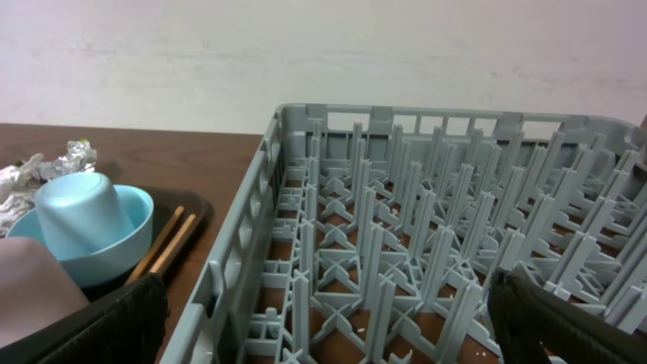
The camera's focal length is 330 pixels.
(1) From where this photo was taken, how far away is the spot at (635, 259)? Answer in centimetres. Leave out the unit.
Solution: 30.3
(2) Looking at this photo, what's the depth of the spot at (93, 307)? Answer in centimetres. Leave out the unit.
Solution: 7.2
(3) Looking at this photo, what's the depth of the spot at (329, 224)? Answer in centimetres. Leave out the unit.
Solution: 36.6
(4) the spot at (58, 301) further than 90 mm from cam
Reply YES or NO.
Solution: YES
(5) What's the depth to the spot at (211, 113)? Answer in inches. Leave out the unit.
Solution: 23.9
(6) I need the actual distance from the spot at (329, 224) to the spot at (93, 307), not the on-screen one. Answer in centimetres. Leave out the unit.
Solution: 30.0
